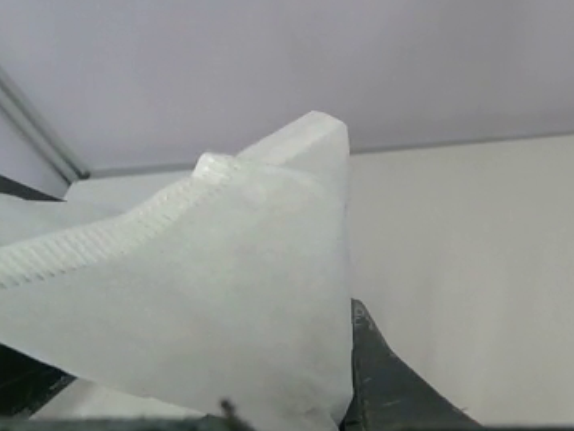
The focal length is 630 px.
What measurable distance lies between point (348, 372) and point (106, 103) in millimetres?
817

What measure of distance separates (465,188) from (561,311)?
185mm

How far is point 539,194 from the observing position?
615 mm

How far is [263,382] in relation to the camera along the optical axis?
0.096 metres

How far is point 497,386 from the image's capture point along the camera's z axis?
0.498m

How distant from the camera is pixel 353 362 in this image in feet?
0.336

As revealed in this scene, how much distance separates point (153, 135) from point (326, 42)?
30.9 cm

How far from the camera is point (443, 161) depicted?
2.298 feet

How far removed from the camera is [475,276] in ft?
1.904

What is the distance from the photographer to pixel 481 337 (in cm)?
53.4

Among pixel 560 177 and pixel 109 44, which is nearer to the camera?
pixel 560 177

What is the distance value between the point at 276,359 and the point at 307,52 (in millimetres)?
629

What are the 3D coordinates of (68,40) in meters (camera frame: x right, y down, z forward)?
(-0.264, -0.212, 0.791)

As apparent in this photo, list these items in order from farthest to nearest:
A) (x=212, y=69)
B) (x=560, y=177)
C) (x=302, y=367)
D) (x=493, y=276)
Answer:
(x=212, y=69), (x=560, y=177), (x=493, y=276), (x=302, y=367)

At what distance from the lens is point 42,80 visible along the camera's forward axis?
859 mm

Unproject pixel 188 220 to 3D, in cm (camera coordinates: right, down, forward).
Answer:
(-1.7, 0.1, 11.3)

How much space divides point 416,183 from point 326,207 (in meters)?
0.590

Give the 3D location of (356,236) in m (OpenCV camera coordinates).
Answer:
(0.073, 0.021, 0.674)

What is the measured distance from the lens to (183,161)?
0.902m

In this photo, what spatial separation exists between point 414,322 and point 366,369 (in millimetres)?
488

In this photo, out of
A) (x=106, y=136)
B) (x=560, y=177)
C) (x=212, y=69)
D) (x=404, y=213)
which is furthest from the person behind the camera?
(x=106, y=136)

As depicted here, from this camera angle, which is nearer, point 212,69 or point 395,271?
point 395,271

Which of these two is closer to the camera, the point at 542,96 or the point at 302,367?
the point at 302,367
